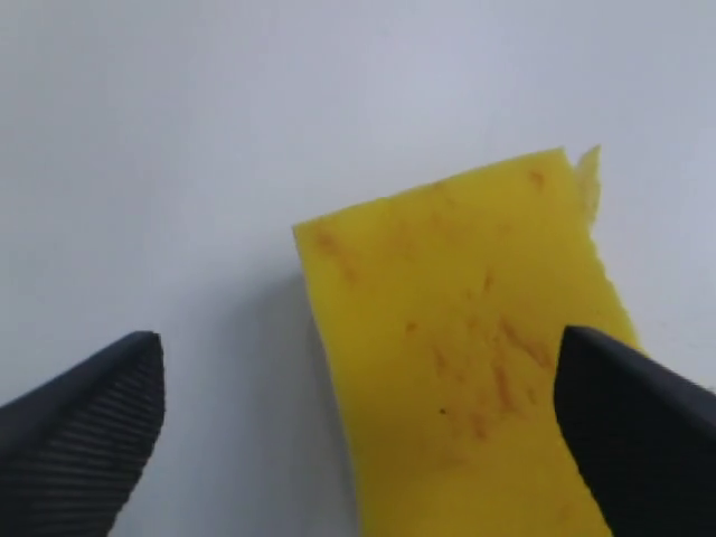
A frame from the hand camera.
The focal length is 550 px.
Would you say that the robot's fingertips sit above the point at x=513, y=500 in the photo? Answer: Yes.
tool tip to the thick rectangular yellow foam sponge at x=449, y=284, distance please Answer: About 6.5 centimeters from the thick rectangular yellow foam sponge at x=449, y=284.
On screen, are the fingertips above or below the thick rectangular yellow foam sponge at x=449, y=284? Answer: The fingertips appear below the thick rectangular yellow foam sponge at x=449, y=284 in the photo.
